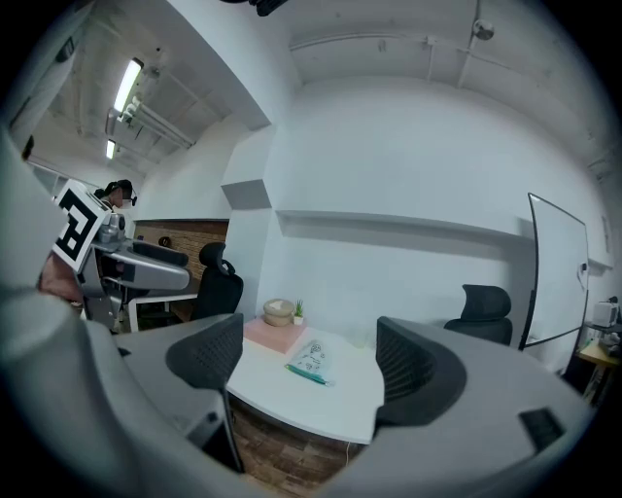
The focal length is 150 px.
Query: Is it point <377, 226> or the pouch near <311, 361> that's closer to the camera? Tell me briefly.
Result: The pouch near <311, 361>, it seems.
Query: Is it point <428, 343> or point <426, 235> that's closer to the camera? Tell me briefly.
Result: Point <428, 343>, it seems.
Query: Is it point <327, 273> or point <368, 205> that's closer to the camera? Tell me briefly.
Result: Point <368, 205>, it seems.
